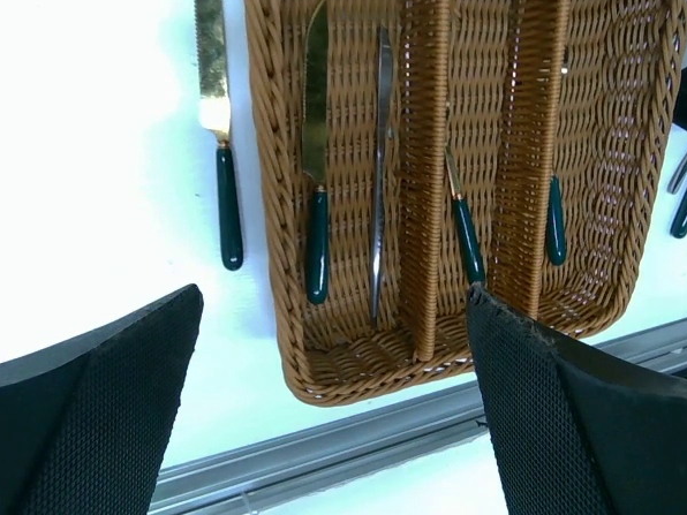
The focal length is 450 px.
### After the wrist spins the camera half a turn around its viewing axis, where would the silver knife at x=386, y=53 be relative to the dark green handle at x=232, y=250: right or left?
left

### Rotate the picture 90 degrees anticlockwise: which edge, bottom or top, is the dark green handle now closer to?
bottom

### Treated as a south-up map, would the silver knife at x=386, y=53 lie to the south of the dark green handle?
yes

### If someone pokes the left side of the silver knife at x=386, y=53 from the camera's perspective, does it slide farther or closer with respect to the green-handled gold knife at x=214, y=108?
farther

